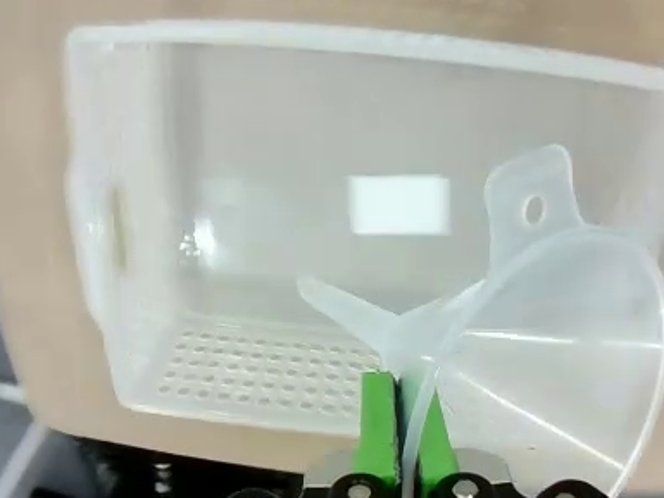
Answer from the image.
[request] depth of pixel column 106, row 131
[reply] 27.5 cm.
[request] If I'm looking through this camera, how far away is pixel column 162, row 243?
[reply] 37.0 cm.
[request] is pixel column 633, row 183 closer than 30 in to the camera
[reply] Yes.
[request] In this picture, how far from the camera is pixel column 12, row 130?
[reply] 34.5 cm.
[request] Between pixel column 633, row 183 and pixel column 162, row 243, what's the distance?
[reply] 27.6 cm.
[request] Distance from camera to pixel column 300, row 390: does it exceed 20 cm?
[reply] Yes.
